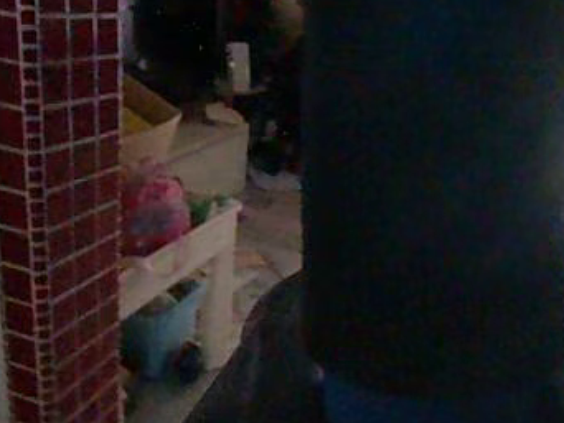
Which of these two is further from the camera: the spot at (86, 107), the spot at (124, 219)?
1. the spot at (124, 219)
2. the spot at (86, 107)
1.
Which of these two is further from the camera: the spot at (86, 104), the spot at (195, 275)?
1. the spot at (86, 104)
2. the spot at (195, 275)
2.
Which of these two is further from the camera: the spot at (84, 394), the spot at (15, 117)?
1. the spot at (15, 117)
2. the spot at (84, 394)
2.
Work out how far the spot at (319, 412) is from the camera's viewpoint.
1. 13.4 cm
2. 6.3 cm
2.
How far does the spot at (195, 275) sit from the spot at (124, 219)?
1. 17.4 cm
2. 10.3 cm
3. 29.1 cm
3.
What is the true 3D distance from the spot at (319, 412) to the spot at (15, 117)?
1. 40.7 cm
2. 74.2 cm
2.
